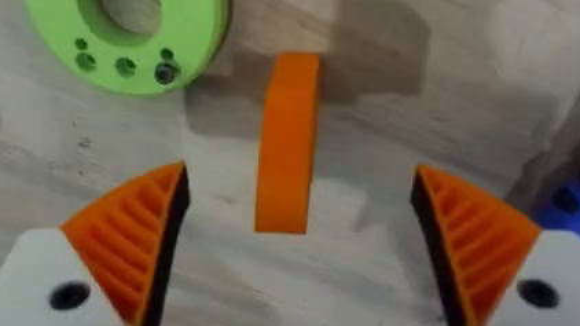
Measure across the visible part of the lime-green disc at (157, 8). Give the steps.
Physical size ≈ 8.9 cm
Opposite edges: (29, 8), (228, 8)
Size in the image = 228 − 29 = 199 px
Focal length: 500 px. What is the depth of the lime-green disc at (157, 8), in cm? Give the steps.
Depth = focal length × physical size ÷ size in the image = 500 × 8.9 ÷ 199 = 22.4 cm
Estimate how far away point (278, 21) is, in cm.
23.6
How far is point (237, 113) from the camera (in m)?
0.264
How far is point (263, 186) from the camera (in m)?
0.184
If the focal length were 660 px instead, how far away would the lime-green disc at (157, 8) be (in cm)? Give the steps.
Depth = focal length × physical size ÷ size in the image = 660 × 8.9 ÷ 199 = 29.5 cm
